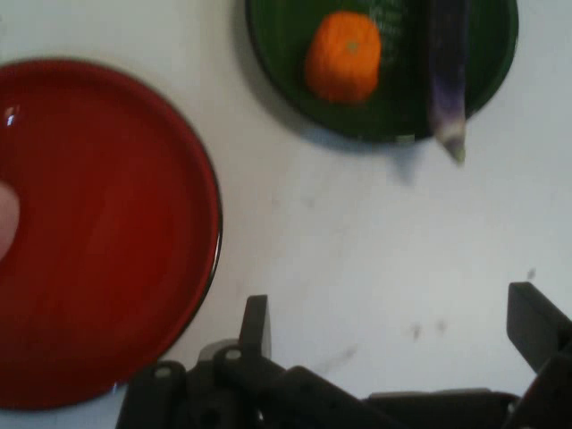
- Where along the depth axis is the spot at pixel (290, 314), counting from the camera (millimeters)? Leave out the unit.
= 418
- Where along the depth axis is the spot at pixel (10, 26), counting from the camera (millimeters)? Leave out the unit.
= 437
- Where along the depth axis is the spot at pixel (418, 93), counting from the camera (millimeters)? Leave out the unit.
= 448
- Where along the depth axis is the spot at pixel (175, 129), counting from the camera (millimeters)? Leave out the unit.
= 401
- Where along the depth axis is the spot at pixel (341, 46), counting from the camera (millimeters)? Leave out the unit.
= 410
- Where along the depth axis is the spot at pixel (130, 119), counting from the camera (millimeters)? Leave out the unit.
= 420
